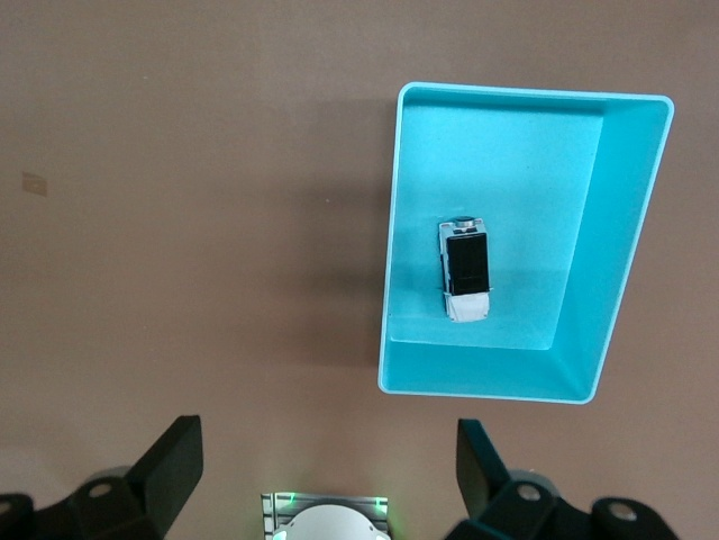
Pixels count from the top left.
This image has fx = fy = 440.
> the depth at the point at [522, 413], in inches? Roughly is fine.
24 in
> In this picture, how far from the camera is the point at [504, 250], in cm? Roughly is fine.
53 cm
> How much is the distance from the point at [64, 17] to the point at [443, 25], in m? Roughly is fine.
0.40 m
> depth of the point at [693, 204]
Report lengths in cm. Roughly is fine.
50 cm
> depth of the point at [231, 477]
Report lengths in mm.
659 mm
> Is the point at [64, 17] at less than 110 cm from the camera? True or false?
true
